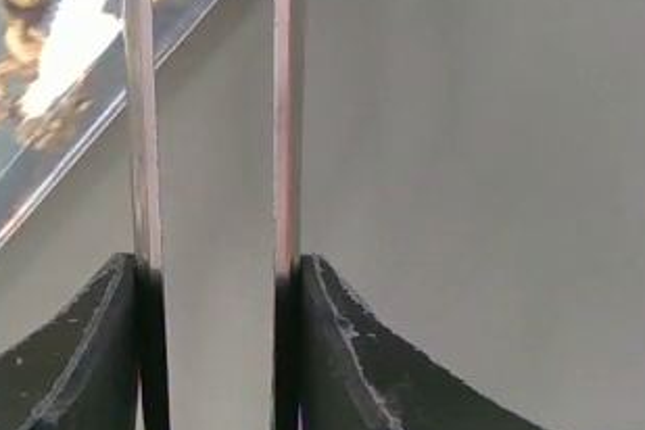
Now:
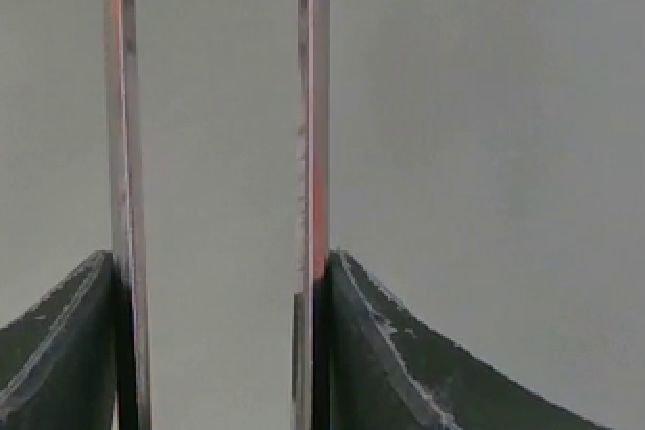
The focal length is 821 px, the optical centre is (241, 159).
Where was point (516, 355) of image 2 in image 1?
out of view
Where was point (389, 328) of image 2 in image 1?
on the gripper
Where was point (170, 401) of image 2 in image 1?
out of view
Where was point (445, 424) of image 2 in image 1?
on the gripper
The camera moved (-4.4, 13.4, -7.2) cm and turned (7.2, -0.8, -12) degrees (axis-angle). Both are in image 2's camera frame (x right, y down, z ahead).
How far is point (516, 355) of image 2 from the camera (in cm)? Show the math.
In image 1: out of view, so can't triangulate
Depth by eye ~ 28.7 cm
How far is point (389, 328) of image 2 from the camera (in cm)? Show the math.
In image 1: it moves with the camera, so can't triangulate
Depth by eye ~ 10.5 cm
